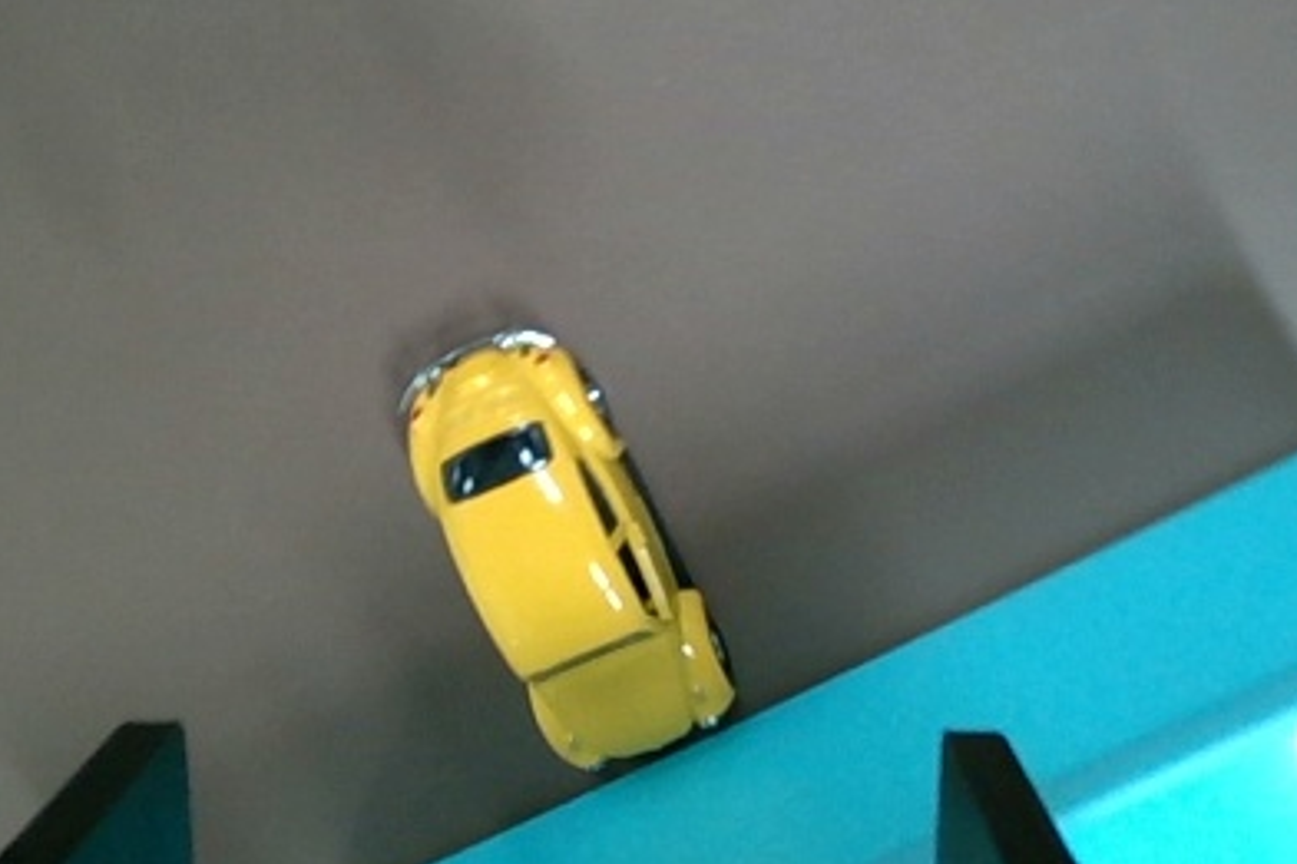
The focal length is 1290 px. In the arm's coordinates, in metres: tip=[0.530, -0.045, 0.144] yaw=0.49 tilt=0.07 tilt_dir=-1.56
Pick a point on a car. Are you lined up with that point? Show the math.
Car: pixel (557, 567)
Going straight down, the gripper lands at: (629, 431)
Error right in the picture ≈ -0.014 m
Error up in the picture ≈ -0.023 m
Picture right, in the arm's axes = (cos(yaw), sin(yaw)) = (cos(0.49), sin(0.49)) = (0.882, 0.471)
Picture up, in the arm's axes = (-sin(yaw), cos(yaw)) = (-0.471, 0.882)
Move = error right · picture right + error up · picture up = -0.014 · (0.882, 0.471) + (-0.023) · (-0.471, 0.882) = (-0.002, -0.027) m
New position = tip + move = (0.530, -0.045) + (-0.002, -0.027) = (0.528, -0.072) m
Length of the move = √((-0.002)² + (-0.027)²) = 0.027 m
Lined up (within 0.02 m)? 0.027 ≥ 0.02, so no
